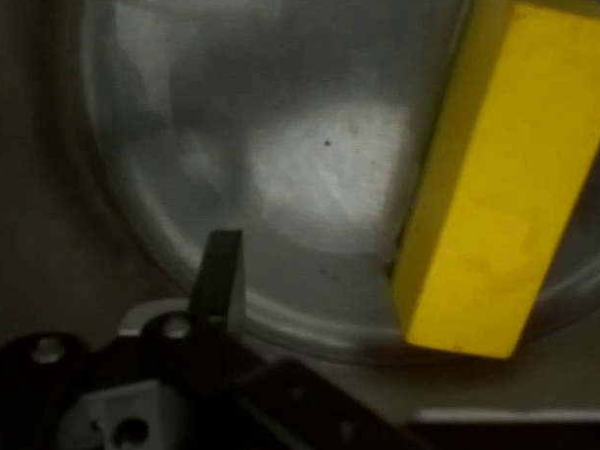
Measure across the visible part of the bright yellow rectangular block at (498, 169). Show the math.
Real size: about 3.4 cm
Endpoints: (429, 148), (577, 194)
Size in the image = sqrt((577 - 429)^2 + (194 - 148)^2) = 155 px
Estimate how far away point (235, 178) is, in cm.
17.8
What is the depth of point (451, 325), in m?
0.164
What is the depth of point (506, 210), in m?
0.150
